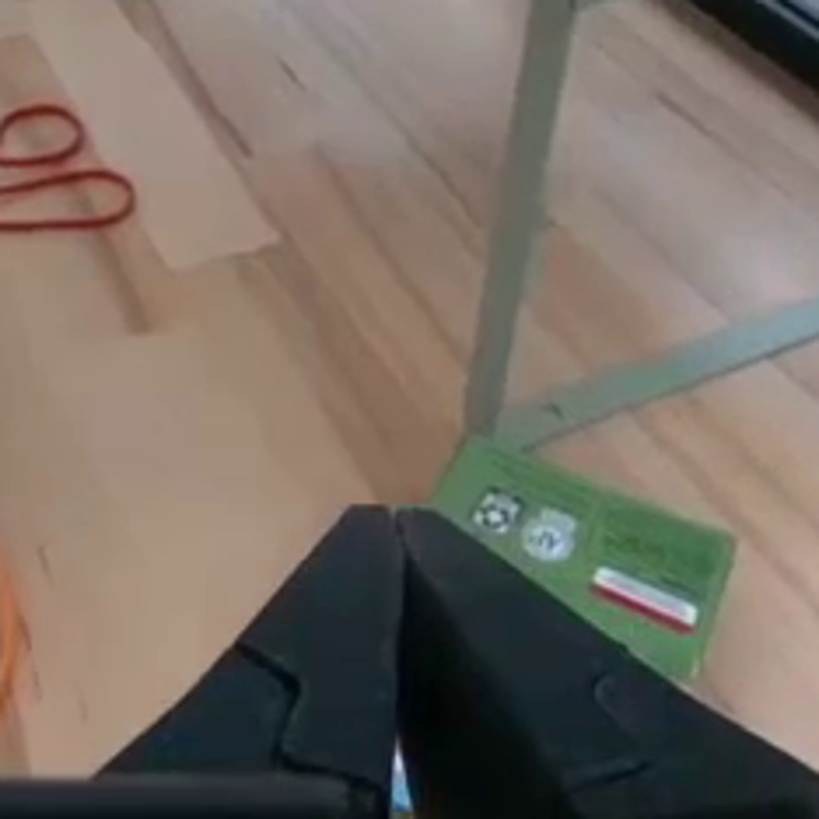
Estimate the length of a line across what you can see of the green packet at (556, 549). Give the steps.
True size ≈ 7.1 cm
Endpoints: (436, 503), (716, 612)
Apparent size = sqrt((716 - 436)^2 + (612 - 503)^2) = 300 px
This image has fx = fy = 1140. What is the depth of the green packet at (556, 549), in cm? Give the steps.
Depth = focal length * true size / apparent size = 1140 * 7.1 / 300 = 27.0 cm
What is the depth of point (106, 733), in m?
0.269
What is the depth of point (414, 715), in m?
0.089
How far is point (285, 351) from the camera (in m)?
0.363
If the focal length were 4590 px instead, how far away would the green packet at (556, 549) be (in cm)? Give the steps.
Depth = focal length * true size / apparent size = 4590 * 7.1 / 300 = 108.6 cm
